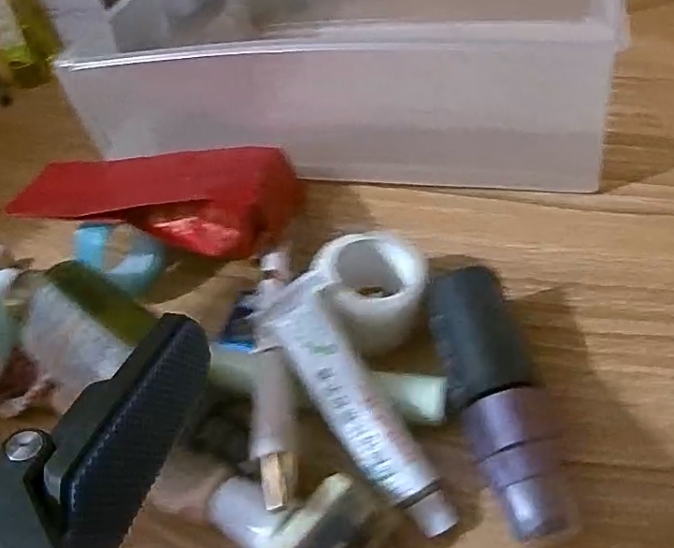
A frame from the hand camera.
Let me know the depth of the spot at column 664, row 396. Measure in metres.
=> 0.158
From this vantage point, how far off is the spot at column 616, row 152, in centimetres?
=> 22.7
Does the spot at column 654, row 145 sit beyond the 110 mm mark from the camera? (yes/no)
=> yes
